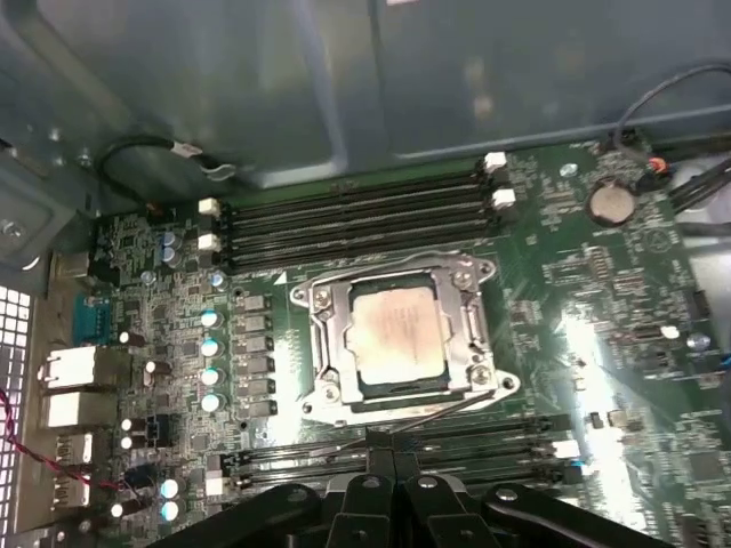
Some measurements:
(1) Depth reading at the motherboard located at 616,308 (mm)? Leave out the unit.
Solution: 215
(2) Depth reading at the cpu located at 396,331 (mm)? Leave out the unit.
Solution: 215
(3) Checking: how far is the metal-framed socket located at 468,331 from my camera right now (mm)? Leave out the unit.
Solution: 214
